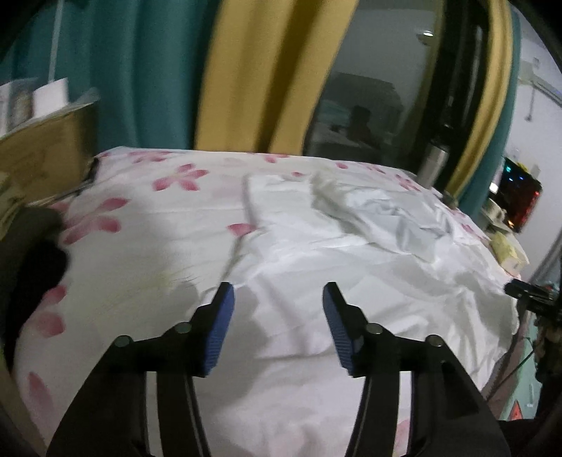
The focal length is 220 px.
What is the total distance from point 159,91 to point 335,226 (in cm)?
39.7

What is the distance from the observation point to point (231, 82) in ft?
1.091

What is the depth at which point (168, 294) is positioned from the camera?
166mm

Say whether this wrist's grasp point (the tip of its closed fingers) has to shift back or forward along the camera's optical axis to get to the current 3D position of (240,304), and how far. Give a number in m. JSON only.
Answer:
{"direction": "forward", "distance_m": 0.047}

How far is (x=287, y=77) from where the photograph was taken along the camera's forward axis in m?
0.375

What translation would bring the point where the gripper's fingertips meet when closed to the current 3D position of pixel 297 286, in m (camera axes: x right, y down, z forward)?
(0.018, 0.020, 0.076)

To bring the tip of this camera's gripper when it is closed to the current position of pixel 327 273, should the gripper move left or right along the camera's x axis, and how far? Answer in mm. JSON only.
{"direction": "right", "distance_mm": 53}

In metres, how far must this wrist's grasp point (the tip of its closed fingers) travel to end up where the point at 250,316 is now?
0.059

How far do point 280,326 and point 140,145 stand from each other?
17.19 inches

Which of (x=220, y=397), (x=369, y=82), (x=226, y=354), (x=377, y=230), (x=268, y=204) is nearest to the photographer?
(x=220, y=397)

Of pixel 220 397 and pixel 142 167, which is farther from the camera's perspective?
pixel 142 167

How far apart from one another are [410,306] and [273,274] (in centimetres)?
16.3

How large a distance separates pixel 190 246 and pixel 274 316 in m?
0.114

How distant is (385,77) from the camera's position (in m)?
0.763

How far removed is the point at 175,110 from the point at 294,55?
27.0cm

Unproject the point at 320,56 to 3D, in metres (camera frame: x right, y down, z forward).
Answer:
(0.084, -0.352, 0.329)

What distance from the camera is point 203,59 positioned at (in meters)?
0.315

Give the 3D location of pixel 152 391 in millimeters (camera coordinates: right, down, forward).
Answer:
(-86, 110, 99)

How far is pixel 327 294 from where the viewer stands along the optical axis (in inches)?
4.25

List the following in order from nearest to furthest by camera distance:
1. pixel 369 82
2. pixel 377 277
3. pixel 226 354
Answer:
1. pixel 226 354
2. pixel 377 277
3. pixel 369 82

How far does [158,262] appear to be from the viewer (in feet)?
0.623

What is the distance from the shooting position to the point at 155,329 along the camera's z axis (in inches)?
5.42

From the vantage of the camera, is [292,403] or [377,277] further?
[377,277]

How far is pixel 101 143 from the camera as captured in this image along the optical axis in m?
0.326

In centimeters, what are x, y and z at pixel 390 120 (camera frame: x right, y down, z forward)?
(58.1, -57.3, 91.6)

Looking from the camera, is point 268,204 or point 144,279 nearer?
point 144,279

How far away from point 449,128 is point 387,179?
0.697 meters
